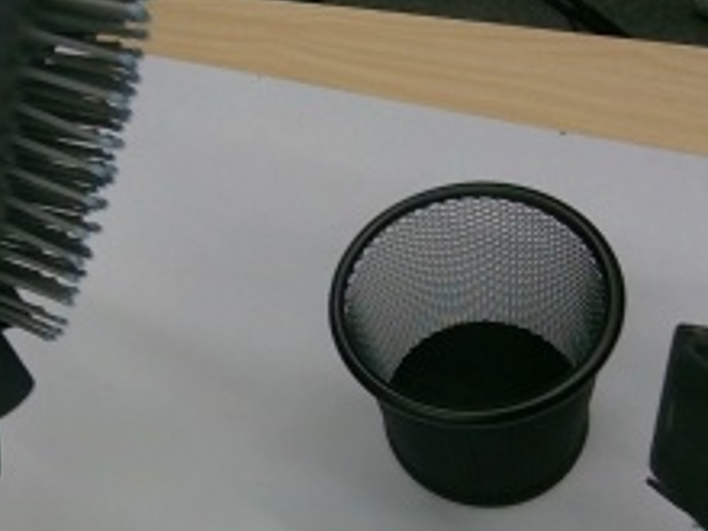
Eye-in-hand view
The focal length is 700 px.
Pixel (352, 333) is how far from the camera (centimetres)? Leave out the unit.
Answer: 23.5
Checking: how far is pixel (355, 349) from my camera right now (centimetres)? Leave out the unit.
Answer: 23.1
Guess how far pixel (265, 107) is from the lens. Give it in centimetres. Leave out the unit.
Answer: 45.2
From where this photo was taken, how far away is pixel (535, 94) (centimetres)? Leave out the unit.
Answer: 43.7
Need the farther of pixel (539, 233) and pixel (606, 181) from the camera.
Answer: pixel (606, 181)
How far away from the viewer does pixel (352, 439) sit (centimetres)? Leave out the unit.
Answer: 31.1
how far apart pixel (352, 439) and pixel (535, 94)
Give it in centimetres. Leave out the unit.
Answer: 24.2
